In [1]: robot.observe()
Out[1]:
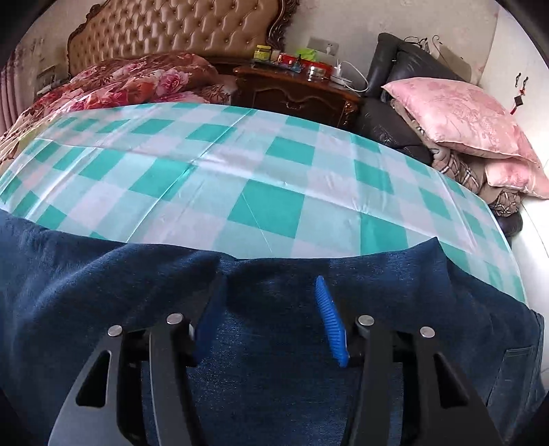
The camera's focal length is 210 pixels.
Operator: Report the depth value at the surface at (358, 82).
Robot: Estimated at 86.5 cm.
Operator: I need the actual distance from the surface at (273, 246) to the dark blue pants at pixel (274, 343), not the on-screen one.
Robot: Approximately 7.4 cm.
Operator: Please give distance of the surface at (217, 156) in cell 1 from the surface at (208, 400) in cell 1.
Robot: It's about 23.0 cm.
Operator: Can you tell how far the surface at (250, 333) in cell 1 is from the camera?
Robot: It's about 10.8 cm away.
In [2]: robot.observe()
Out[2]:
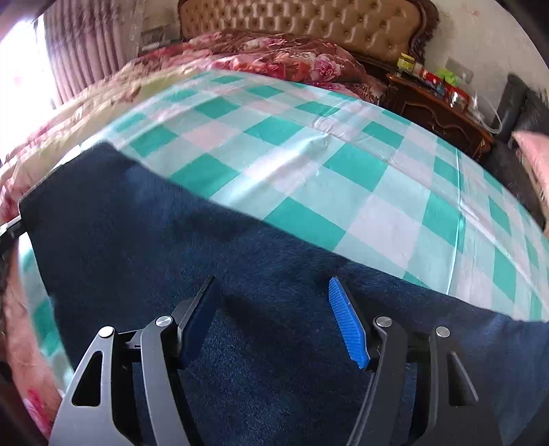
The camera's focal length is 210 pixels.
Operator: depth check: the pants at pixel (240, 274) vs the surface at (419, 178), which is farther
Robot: The surface at (419, 178), I'd say.
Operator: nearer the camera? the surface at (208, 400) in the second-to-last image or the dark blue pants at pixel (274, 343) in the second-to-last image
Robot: The surface at (208, 400) in the second-to-last image is closest.
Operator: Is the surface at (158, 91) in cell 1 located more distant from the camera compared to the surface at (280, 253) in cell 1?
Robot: yes
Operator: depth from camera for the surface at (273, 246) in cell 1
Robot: Close to 16.2 cm.
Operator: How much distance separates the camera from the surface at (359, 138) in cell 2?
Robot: That's 24.9 cm.
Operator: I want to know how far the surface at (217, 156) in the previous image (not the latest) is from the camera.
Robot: Roughly 22.8 cm from the viewpoint.
